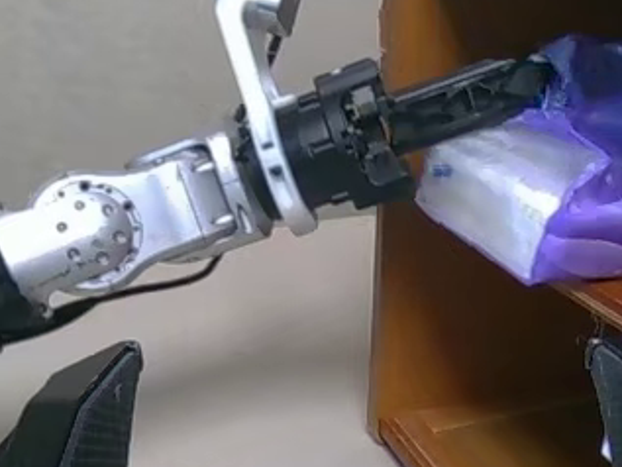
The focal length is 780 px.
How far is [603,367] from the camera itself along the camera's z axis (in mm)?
107

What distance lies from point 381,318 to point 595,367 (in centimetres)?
29.2

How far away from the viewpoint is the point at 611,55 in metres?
0.306

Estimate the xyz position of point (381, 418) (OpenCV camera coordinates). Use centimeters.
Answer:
(4.0, 10.5, 42.7)

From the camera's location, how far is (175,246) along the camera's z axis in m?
0.342

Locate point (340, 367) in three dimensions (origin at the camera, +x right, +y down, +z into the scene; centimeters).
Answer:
(2.0, 9.0, 50.9)

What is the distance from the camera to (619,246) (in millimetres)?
272

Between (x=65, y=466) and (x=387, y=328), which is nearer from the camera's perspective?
(x=65, y=466)

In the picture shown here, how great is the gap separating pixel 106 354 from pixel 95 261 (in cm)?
23.3

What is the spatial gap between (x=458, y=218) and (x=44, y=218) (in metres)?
0.174

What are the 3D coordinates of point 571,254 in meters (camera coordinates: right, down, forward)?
(0.093, 0.008, 0.275)

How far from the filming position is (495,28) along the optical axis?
14.46 inches

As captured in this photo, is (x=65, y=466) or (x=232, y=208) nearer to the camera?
(x=65, y=466)

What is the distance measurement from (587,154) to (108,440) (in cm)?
23.5

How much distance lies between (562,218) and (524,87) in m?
0.065

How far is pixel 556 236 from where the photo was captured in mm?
275

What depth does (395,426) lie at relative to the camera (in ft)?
1.380

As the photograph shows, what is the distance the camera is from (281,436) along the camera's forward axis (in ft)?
1.452

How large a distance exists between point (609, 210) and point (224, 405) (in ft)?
0.922

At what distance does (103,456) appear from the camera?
0.088 meters
